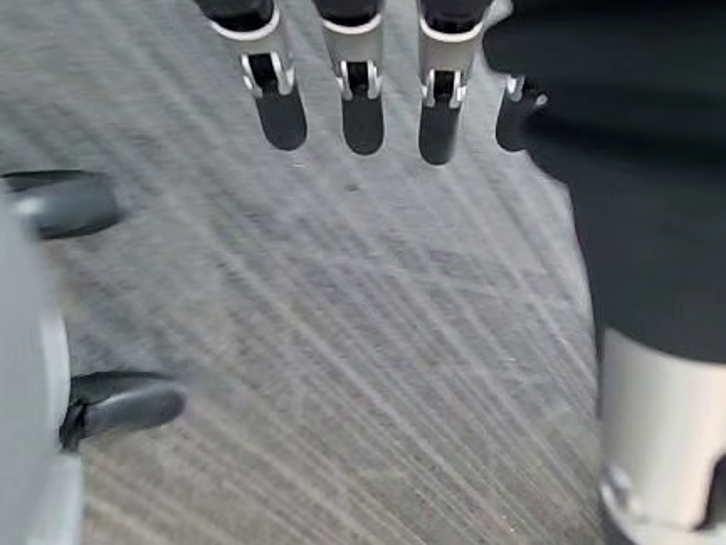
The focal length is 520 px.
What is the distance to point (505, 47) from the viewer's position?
0.06 m

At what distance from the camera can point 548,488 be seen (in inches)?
37.11

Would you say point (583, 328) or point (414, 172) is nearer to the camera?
point (414, 172)

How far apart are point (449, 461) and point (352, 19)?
31.33 inches

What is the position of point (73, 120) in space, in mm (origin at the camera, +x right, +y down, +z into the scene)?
(-275, -147, 545)

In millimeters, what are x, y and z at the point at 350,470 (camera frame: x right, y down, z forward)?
(-17, 278, 758)

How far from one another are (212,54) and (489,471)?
2.421 ft

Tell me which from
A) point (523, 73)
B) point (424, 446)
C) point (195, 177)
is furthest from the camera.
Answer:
point (424, 446)

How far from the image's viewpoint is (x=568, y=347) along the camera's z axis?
89.0 centimetres

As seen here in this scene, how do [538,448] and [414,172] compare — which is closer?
[414,172]

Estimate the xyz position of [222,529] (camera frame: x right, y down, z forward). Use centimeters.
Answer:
(-17.3, 32.0, 70.2)

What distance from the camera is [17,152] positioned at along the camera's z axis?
0.54 metres

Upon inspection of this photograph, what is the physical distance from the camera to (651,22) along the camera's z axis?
0.04 metres

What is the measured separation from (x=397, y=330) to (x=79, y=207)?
1.300 feet

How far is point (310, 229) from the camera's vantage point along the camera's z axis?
0.65 m

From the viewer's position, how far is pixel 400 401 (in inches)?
30.13

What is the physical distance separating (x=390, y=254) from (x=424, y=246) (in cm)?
5.3

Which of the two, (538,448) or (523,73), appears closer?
(523,73)

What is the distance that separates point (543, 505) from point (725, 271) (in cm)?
104.5

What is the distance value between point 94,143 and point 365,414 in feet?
1.51

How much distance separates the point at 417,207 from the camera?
2.317 feet

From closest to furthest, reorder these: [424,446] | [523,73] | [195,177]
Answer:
[523,73] → [195,177] → [424,446]

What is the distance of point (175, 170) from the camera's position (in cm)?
58.5
